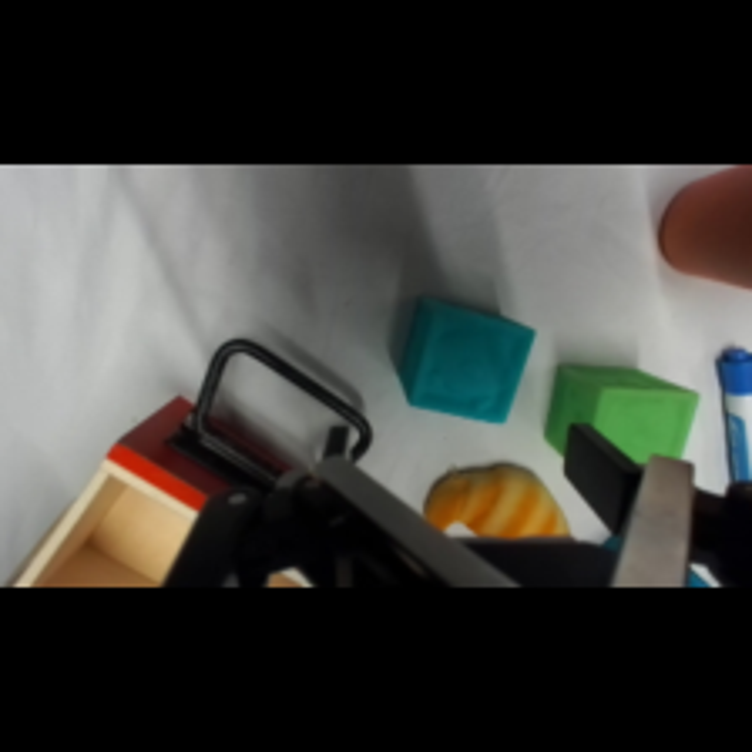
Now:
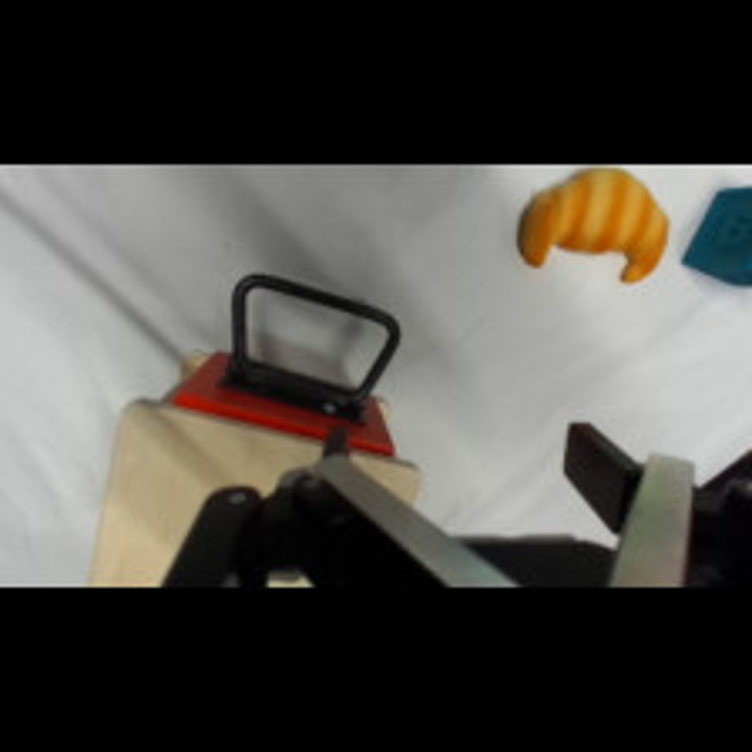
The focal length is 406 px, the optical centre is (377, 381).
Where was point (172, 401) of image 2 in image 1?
moved
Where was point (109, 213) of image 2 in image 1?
[25, 360]
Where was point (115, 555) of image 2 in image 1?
out of view
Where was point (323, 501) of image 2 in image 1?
on the gripper
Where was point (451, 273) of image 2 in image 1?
hidden
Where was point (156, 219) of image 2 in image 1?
[70, 379]
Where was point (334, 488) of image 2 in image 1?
on the gripper
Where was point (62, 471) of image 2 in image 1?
out of view
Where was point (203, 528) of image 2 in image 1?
on the gripper
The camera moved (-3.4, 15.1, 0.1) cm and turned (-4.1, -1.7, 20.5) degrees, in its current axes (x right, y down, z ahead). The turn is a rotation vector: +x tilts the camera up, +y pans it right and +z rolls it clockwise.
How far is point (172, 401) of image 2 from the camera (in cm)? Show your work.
In image 1: it moved, so can't triangulate
Depth by eye ≈ 20.4 cm
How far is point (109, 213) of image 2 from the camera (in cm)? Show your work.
In image 1: (25, 360)
Lens distortion: small
With the camera's turn undone = (25, 360) rotated by (4.1, 1.7, -20.5) degrees = (56, 452)
Disparity in y = 452 − 213 = 239 px
Pixels from centre = 452 − 381 = 71 px
Depth = (focal length × move down − pixels from centre × move ahead) / disparity = (406 × 15.1 − 71 × 0.1) / 239 = (6130.6 − 7.1) / 239 = 6123.5 / 239 = 25.6 cm
